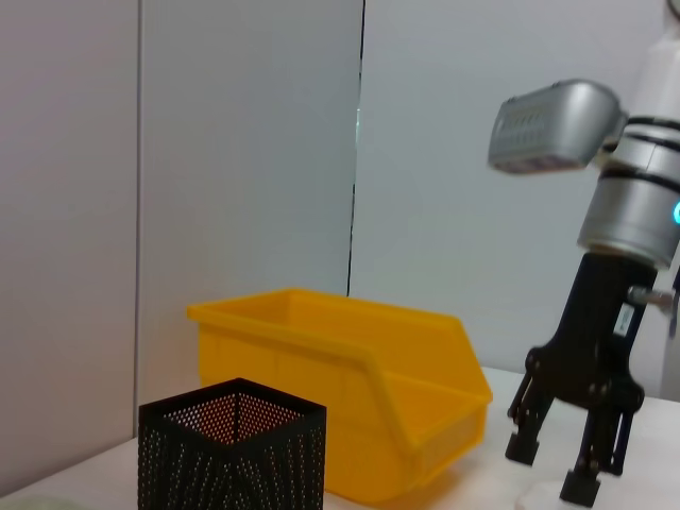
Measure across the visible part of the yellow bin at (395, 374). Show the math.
Actual size: about 23.4 cm
Opposite edges: (199, 371), (484, 423)
Apparent size = sqrt((484 - 199)^2 + (423 - 371)^2) = 290 px
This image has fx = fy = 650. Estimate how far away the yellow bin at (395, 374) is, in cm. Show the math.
Distance = focal length * actual size / apparent size = 650 * 23.4 / 290 = 52.4 cm
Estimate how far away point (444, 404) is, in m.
0.544
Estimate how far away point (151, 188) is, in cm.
55.3
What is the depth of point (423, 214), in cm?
86.4
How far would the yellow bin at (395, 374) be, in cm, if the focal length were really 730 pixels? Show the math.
Distance = focal length * actual size / apparent size = 730 * 23.4 / 290 = 58.9 cm
